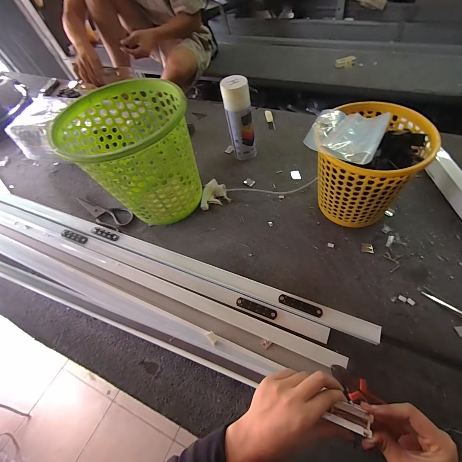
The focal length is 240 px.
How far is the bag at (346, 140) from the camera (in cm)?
43.4
